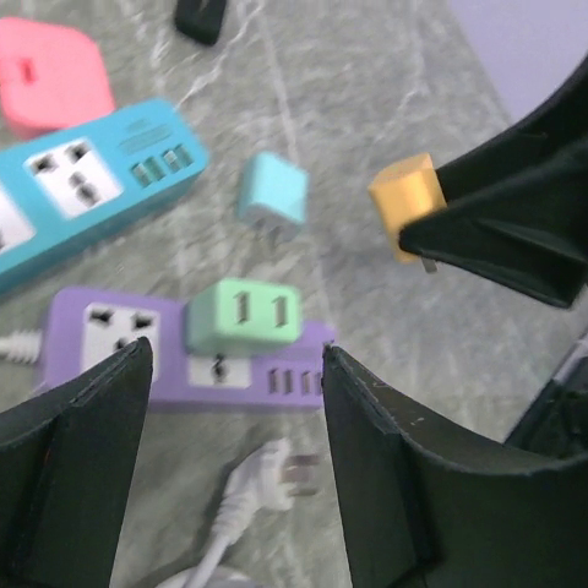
direction to move the black plug at x=197, y=17 to reach the purple power strip, left or right: left
Considering only the image's vertical axis, the way the black plug at x=197, y=17 lies from the green cube plug at x=240, y=317 is up.
In this photo, the way the green cube plug at x=240, y=317 must go, left or right, to reach the purple power strip is left.
Toward the purple power strip, the black plug at x=197, y=17 must move in the image in this vertical direction: down.
